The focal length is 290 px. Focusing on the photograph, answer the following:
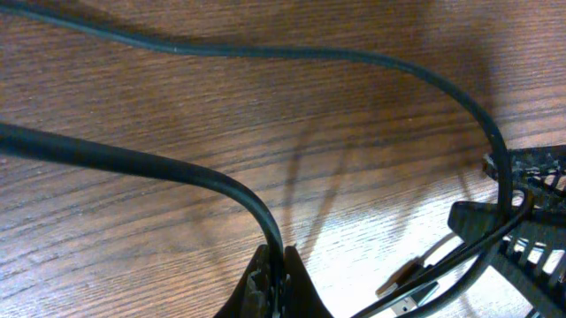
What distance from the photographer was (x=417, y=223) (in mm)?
155

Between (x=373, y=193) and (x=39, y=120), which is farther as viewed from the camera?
(x=373, y=193)

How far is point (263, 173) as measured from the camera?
11.9cm

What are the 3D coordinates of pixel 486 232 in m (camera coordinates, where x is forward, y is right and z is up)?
(0.122, 0.087, -0.031)

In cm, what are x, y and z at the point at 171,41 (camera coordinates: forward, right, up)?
(9.7, -3.8, 4.0)

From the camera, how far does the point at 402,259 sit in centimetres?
15.8

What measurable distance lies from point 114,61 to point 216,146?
0.142 feet

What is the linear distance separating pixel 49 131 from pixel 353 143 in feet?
0.371

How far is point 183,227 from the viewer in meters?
0.112

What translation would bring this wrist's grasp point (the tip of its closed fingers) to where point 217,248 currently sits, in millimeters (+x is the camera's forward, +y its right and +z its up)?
(24, -27, -3)

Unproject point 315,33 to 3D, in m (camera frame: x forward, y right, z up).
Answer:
(0.113, 0.012, 0.050)

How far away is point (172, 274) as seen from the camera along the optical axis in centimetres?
11.5

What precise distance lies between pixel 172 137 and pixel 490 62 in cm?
15.9

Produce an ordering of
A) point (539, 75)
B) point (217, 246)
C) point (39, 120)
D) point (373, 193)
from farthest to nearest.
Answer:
point (539, 75), point (373, 193), point (217, 246), point (39, 120)

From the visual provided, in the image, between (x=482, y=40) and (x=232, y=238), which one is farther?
(x=482, y=40)

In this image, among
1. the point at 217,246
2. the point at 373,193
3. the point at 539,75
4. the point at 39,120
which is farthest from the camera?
the point at 539,75

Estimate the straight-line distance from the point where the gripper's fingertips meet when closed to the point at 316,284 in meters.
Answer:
0.056

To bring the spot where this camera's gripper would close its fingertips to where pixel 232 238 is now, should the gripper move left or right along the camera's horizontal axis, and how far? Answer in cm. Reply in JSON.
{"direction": "left", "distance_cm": 2.1}

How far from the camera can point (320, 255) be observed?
5.43 inches

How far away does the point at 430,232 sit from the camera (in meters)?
0.160

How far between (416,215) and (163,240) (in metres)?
0.126

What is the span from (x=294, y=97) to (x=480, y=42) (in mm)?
103

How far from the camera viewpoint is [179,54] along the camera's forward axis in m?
0.099

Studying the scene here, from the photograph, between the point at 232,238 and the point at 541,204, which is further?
the point at 541,204

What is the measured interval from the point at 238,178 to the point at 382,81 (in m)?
0.076

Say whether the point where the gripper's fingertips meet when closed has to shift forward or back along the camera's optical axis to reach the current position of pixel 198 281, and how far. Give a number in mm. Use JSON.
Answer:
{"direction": "forward", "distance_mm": 25}

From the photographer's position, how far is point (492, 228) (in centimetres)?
12.0
